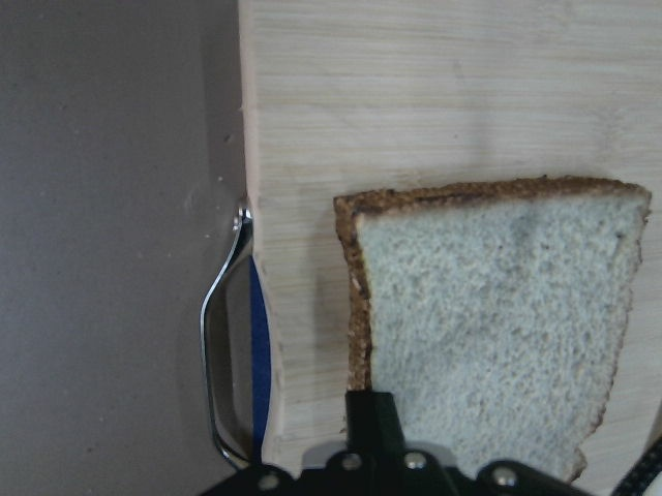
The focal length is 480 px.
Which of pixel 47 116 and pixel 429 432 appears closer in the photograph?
pixel 47 116

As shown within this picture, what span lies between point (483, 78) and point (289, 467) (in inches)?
5.75

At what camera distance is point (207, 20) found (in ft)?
0.446

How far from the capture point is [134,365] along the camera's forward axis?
16.0 cm

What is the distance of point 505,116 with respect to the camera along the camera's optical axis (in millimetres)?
153

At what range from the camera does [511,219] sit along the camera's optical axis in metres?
0.145

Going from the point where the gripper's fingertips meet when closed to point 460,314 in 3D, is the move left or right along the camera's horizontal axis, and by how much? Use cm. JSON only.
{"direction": "right", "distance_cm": 2.8}

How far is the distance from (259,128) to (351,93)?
29 millimetres

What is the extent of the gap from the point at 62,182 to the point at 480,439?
6.14 inches

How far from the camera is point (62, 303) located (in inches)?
5.83

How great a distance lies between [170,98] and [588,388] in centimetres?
17.1

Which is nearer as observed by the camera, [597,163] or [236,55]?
[236,55]

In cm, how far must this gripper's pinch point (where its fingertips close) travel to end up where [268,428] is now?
3.9

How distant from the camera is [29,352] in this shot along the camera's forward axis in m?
0.150

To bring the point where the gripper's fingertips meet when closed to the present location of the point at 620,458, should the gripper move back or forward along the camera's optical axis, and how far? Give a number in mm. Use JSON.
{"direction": "forward", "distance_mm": 59}

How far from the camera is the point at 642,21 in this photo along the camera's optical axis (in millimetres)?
157

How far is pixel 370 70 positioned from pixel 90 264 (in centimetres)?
10.2

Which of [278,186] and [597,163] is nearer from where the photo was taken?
[278,186]

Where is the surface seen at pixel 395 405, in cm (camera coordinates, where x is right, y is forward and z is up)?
(2.0, 15.4, -5.1)

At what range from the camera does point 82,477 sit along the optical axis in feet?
0.546

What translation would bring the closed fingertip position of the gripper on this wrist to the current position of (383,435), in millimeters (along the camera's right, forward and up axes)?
(2, -33, 8)

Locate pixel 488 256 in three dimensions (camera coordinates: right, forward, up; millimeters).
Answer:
(47, 146, -3)

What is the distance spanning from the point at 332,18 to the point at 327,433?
0.135m

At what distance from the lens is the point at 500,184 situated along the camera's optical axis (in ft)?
0.507

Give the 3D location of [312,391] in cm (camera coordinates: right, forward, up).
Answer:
(-0.7, 16.4, -4.9)
